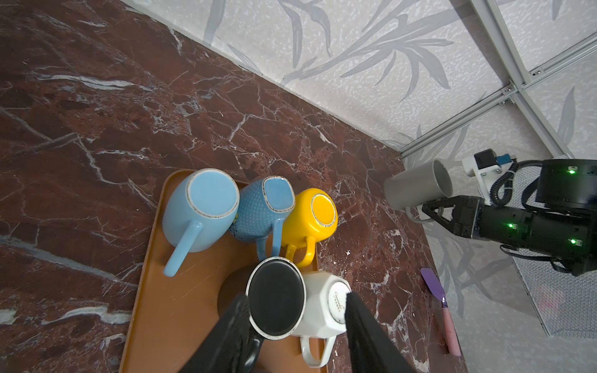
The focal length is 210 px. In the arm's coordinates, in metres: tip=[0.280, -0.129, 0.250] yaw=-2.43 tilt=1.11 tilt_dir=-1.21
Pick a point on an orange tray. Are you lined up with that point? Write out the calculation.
Orange tray: at (175, 311)
Spot straight below the gripper: (185, 315)
Gap right in the image ≈ -0.012 m
Gap up in the image ≈ 0.004 m
Image right, in the arm's axes = (cos(yaw), sin(yaw)) = (cos(-2.43), sin(-2.43)) = (-0.757, -0.653)
Image up, in the arm's axes = (-sin(yaw), cos(yaw)) = (0.653, -0.757)
Move = gap right * image right + gap up * image up = -0.012 * (-0.757, -0.653) + 0.004 * (0.653, -0.757) = (0.012, 0.005) m
New position = tip + move = (0.280, -0.129) + (0.012, 0.005) = (0.292, -0.124) m
Distance to move = sqrt(0.012^2 + 0.005^2) = 0.013 m
Lined up (within 0.02 m)? 0.013 < 0.02, so yes
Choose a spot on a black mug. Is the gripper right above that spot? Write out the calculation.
Black mug: at (272, 283)
Spot straight below the gripper: (185, 315)
Gap right in the image ≈ 0.069 m
Gap up in the image ≈ 0.029 m
Image right, in the arm's axes = (cos(yaw), sin(yaw)) = (cos(-2.43), sin(-2.43)) = (-0.757, -0.653)
Image up, in the arm's axes = (-sin(yaw), cos(yaw)) = (0.653, -0.757)
Move = gap right * image right + gap up * image up = 0.069 * (-0.757, -0.653) + 0.029 * (0.653, -0.757) = (-0.033, -0.067) m
New position = tip + move = (0.280, -0.129) + (-0.033, -0.067) = (0.247, -0.196) m
Distance to move = sqrt((-0.033)^2 + (-0.067)^2) = 0.075 m
Lined up (within 0.02 m)? 0.075 >= 0.02, so no
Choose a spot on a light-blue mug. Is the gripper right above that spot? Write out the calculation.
Light-blue mug: at (202, 206)
Spot straight below the gripper: (185, 315)
Gap right in the image ≈ -0.026 m, ignoring height (the point only appears right of the landing spot because of the viewpoint)
Gap up in the image ≈ 0.091 m
Image right, in the arm's axes = (cos(yaw), sin(yaw)) = (cos(-2.43), sin(-2.43)) = (-0.757, -0.653)
Image up, in the arm's axes = (-sin(yaw), cos(yaw)) = (0.653, -0.757)
Move = gap right * image right + gap up * image up = -0.026 * (-0.757, -0.653) + 0.091 * (0.653, -0.757) = (0.079, -0.052) m
New position = tip + move = (0.280, -0.129) + (0.079, -0.052) = (0.359, -0.181) m
Distance to move = sqrt(0.079^2 + (-0.052)^2) = 0.095 m
Lined up (within 0.02 m)? 0.095 >= 0.02, so no
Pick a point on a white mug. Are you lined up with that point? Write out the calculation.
White mug: at (322, 323)
Spot straight below the gripper: (185, 315)
Gap right in the image ≈ 0.135 m
Gap up in the image ≈ -0.008 m
Image right, in the arm's axes = (cos(yaw), sin(yaw)) = (cos(-2.43), sin(-2.43)) = (-0.757, -0.653)
Image up, in the arm's axes = (-sin(yaw), cos(yaw)) = (0.653, -0.757)
Move = gap right * image right + gap up * image up = 0.135 * (-0.757, -0.653) + (-0.008) * (0.653, -0.757) = (-0.107, -0.082) m
New position = tip + move = (0.280, -0.129) + (-0.107, -0.082) = (0.173, -0.211) m
Distance to move = sqrt((-0.107)^2 + (-0.082)^2) = 0.135 m
Lined up (within 0.02 m)? 0.135 >= 0.02, so no
